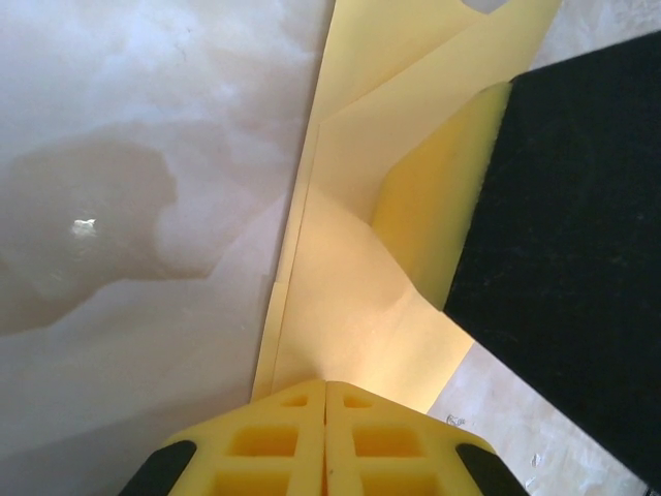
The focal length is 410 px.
Of point (413,66) and the marble-patterned table at (123,208), the lower depth value goes to the marble-patterned table at (123,208).
Of point (644,296) and point (180,222), the lower depth value goes to point (644,296).
Of point (14,220) and the paper sheet at (351,309), the lower depth value goes to point (14,220).
The z-distance from the camera to point (318,25) is 4 inches.
The scene depth at point (262,253) is 3 inches.
The actual distance between the paper sheet at (351,309) and the marble-patterned table at (123,208) is close to 2 inches.
In camera coordinates, point (340,122) has a depth of 4 inches.
The distance of point (262,253) from point (413,66) is about 3 inches.
